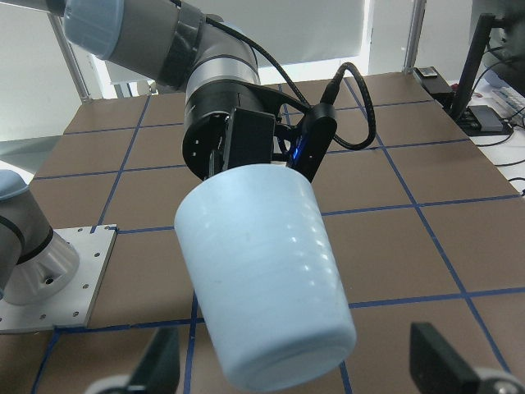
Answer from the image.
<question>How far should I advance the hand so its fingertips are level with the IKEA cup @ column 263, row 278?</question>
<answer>~14 millimetres.</answer>
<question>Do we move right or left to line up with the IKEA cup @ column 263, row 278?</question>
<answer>Left.</answer>
